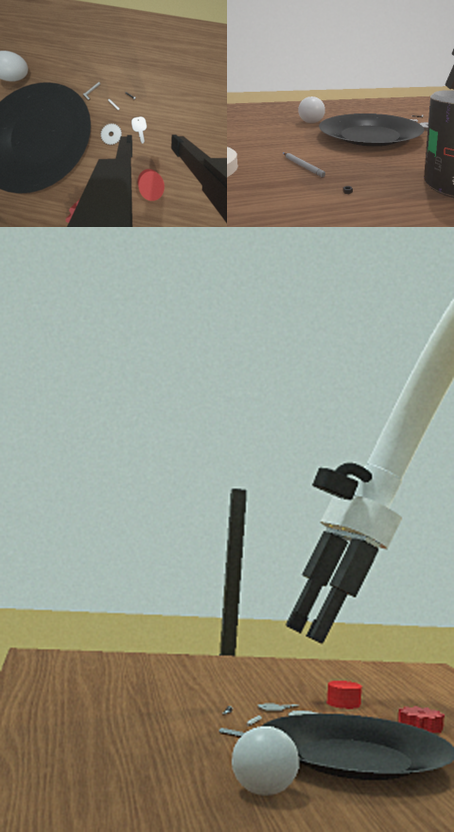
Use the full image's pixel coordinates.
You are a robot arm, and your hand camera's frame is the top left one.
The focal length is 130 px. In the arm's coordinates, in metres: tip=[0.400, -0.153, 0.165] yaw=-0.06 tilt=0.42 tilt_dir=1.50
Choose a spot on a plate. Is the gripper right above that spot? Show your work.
Plate: at (36, 137)
Going straight down, the gripper lands at: (143, 144)
Offset right in the picture ≈ -0.199 m
Offset up in the picture ≈ 0.012 m
Picture right, in the arm's axes = (cos(yaw), sin(yaw)) = (cos(-0.06), sin(-0.06)) = (0.998, -0.060)
Picture up, in the arm's axes = (-sin(yaw), cos(yaw)) = (0.060, 0.998)
Move = offset right * picture right + offset up * picture up = -0.199 * (0.998, -0.060) + 0.012 * (0.060, 0.998) = (-0.198, 0.024) m
Goal = tip + move = (0.400, -0.153) + (-0.198, 0.024) = (0.202, -0.129) m
Length of the move = sqrt((-0.198)^2 + 0.024^2) = 0.199 m
Lined up (within 0.02 m)? 0.199 >= 0.02, so no
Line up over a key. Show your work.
Key: at (139, 126)
Going straight down, the gripper lands at: (143, 144)
Offset right in the picture ≈ -0.008 m
Offset up in the picture ≈ 0.032 m
Picture right, in the arm's axes = (cos(yaw), sin(yaw)) = (cos(-0.06), sin(-0.06)) = (0.998, -0.060)
Picture up, in the arm's axes = (-sin(yaw), cos(yaw)) = (0.060, 0.998)
Move = offset right * picture right + offset up * picture up = -0.008 * (0.998, -0.060) + 0.032 * (0.060, 0.998) = (-0.006, 0.032) m
Goal = tip + move = (0.400, -0.153) + (-0.006, 0.032) = (0.394, -0.121) m
Length of the move = sqrt((-0.006)^2 + 0.032^2) = 0.033 m
Lined up to begin with (within 0.02 m)? 0.033 >= 0.02, so no
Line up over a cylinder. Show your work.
Cylinder: at (150, 185)
Going straight down, the gripper lands at: (143, 144)
Offset right in the picture ≈ 0.007 m
Offset up in the picture ≈ -0.062 m
Picture right, in the arm's axes = (cos(yaw), sin(yaw)) = (cos(-0.06), sin(-0.06)) = (0.998, -0.060)
Picture up, in the arm's axes = (-sin(yaw), cos(yaw)) = (0.060, 0.998)
Move = offset right * picture right + offset up * picture up = 0.007 * (0.998, -0.060) + (-0.062) * (0.060, 0.998) = (0.003, -0.062) m
Goal = tip + move = (0.400, -0.153) + (0.003, -0.062) = (0.403, -0.215) m
Length of the move = sqrt(0.003^2 + (-0.062)^2) = 0.062 m
Lined up to begin with (within 0.02 m)? 0.062 >= 0.02, so no
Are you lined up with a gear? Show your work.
Gear: at (107, 132)
Going straight down, the gripper lands at: (143, 144)
Offset right in the picture ≈ -0.068 m
Offset up in the picture ≈ 0.022 m
Picture right, in the arm's axes = (cos(yaw), sin(yaw)) = (cos(-0.06), sin(-0.06)) = (0.998, -0.060)
Picture up, in the arm's axes = (-sin(yaw), cos(yaw)) = (0.060, 0.998)
Move = offset right * picture right + offset up * picture up = -0.068 * (0.998, -0.060) + 0.022 * (0.060, 0.998) = (-0.067, 0.026) m
Goal = tip + move = (0.400, -0.153) + (-0.067, 0.026) = (0.333, -0.127) m
Length of the move = sqrt((-0.067)^2 + 0.026^2) = 0.072 m
Lined up (within 0.02 m)? 0.072 >= 0.02, so no
